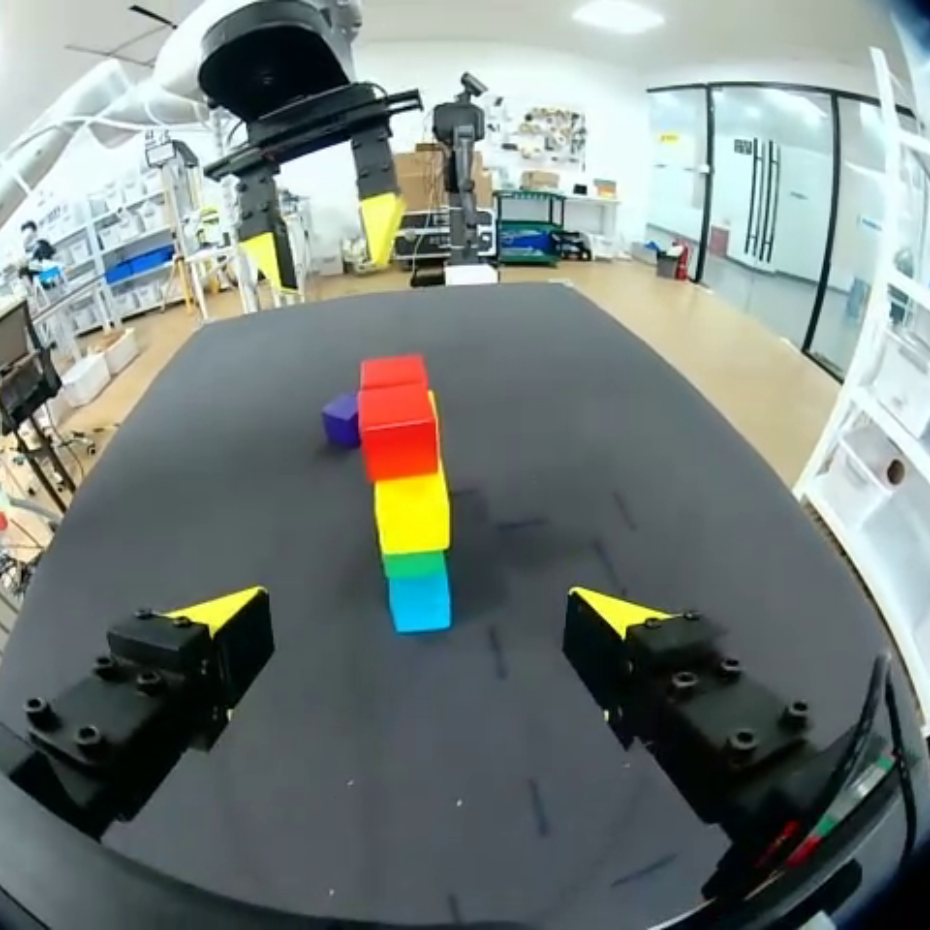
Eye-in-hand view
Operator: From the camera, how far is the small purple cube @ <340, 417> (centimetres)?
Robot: 32.5 cm
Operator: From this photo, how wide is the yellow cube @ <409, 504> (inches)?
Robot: 1.2 in
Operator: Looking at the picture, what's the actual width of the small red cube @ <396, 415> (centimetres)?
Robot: 3.1 cm
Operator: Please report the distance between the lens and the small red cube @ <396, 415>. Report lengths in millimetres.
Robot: 163 mm
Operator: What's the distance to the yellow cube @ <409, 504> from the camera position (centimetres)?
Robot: 16.5 cm
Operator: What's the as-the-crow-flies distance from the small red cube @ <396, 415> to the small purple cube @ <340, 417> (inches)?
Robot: 6.8 in
